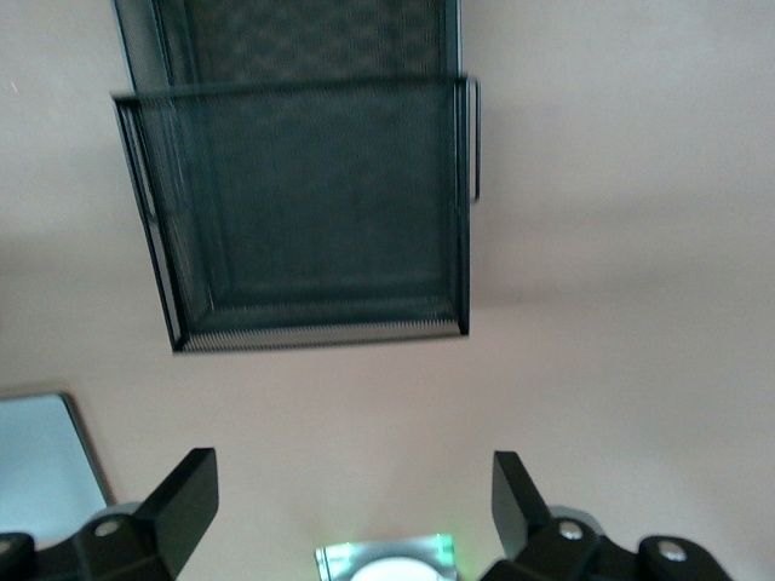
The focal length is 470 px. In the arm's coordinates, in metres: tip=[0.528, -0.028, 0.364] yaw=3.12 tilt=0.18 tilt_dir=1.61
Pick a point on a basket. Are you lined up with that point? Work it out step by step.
Basket: pixel (309, 206)
Going straight down, the gripper lands at: (372, 251)
Gap right in the picture ~ -0.063 m
Gap up in the picture ~ 0.048 m
Picture right, in the arm's axes = (cos(yaw), sin(yaw)) = (cos(3.12), sin(3.12)) = (-1.000, 0.022)
Picture up, in the arm's axes = (-sin(yaw), cos(yaw)) = (-0.022, -1.000)
Move = gap right * picture right + gap up * picture up = -0.063 * (-1.000, 0.022) + 0.048 * (-0.022, -1.000) = (0.062, -0.049) m
Target = tip + move = (0.528, -0.028) + (0.062, -0.049) = (0.590, -0.077) m
Distance to move = sqrt(0.062**2 + (-0.049)**2) = 0.079 m
Lined up (within 0.02 m)? 0.079 >= 0.02, so no
